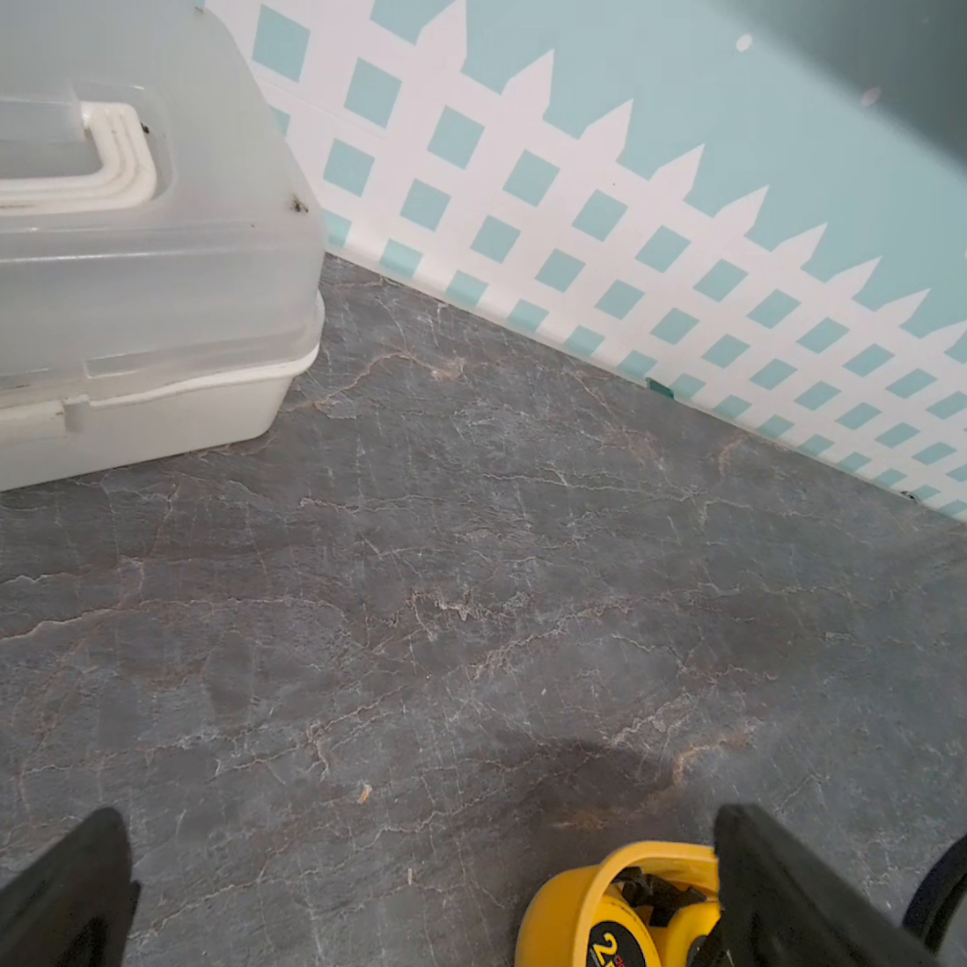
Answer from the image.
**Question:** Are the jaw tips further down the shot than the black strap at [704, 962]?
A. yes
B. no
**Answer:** B. no

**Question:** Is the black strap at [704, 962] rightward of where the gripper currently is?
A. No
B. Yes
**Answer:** B. Yes

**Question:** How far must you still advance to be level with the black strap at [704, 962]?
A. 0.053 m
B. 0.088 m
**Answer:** B. 0.088 m

